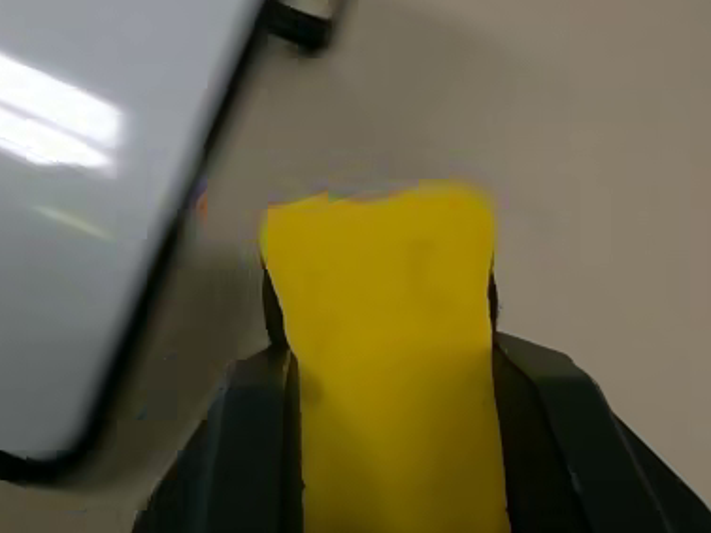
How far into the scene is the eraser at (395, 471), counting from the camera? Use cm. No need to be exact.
approx. 9 cm
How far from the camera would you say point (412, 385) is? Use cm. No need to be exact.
approx. 9 cm
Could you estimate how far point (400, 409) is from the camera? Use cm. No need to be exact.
approx. 9 cm
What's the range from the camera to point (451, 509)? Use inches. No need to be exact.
approx. 3 in
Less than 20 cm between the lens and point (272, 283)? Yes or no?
yes
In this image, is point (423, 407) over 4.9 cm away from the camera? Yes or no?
yes
